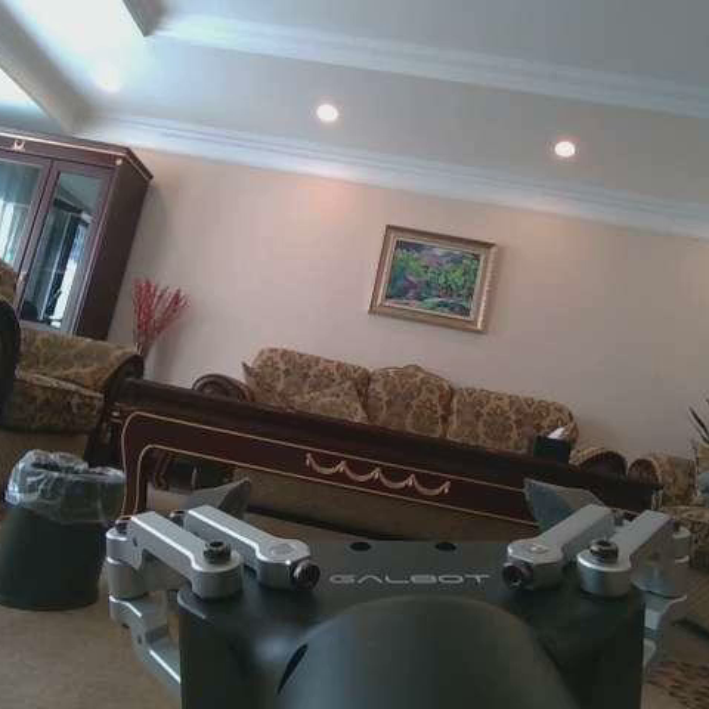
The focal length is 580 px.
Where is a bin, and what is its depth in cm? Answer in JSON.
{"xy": [50, 523], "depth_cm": 114.8}
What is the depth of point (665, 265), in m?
3.999
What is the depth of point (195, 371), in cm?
404.1
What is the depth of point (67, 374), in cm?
247.1
